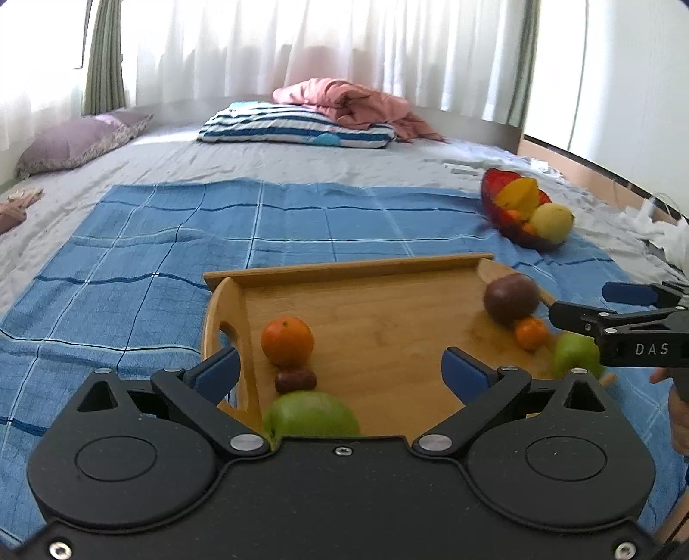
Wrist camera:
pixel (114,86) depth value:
105.3 cm
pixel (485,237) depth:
52.6 cm
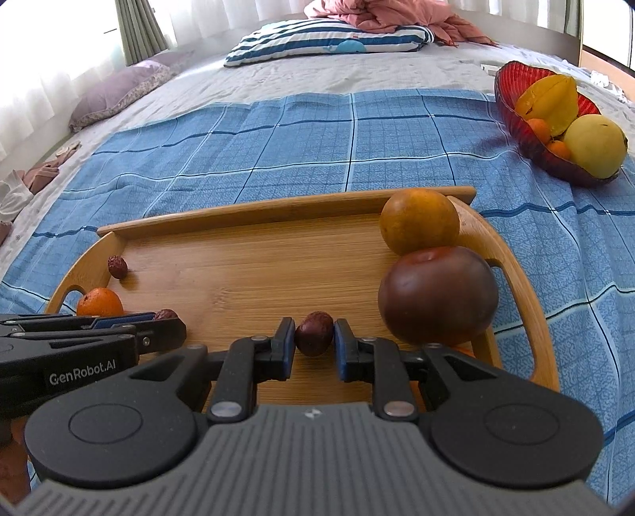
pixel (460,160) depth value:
28.5 cm
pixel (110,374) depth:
9.3 cm
